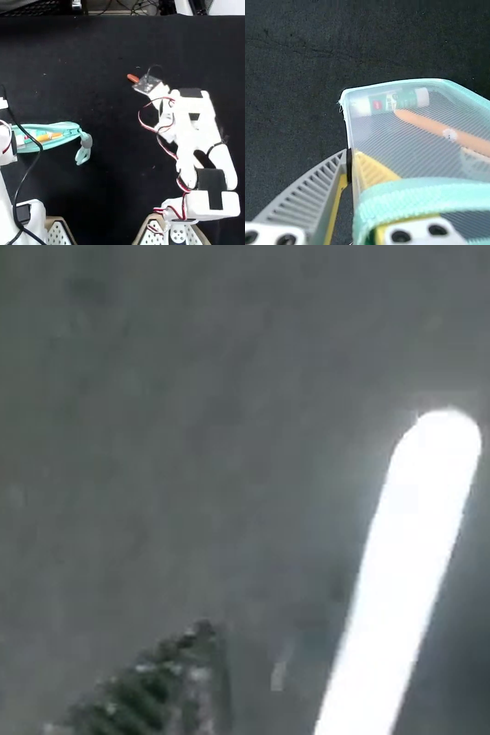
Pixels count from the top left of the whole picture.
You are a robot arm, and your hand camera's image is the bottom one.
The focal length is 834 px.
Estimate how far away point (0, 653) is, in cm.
15.5
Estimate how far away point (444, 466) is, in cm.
14.1
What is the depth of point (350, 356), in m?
0.133
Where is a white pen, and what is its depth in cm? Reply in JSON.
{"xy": [424, 492], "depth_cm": 14.3}
